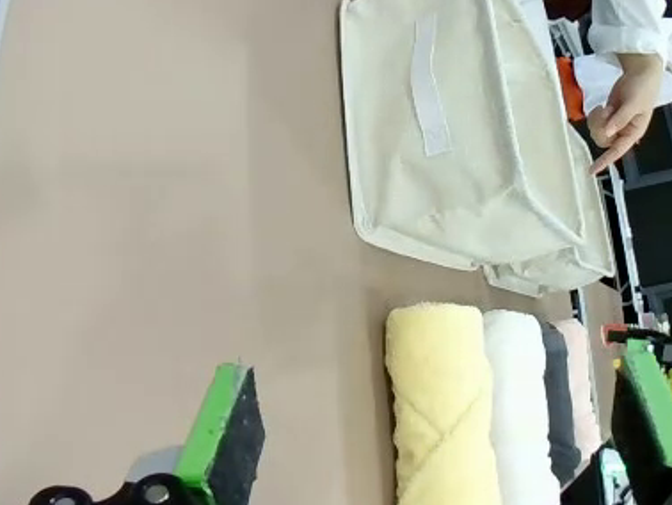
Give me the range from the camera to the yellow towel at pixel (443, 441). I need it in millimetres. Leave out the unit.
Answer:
445
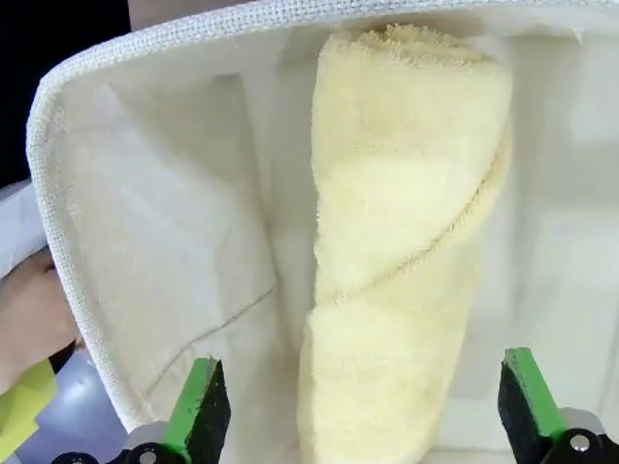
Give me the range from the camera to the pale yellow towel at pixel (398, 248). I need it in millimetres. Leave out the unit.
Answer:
181
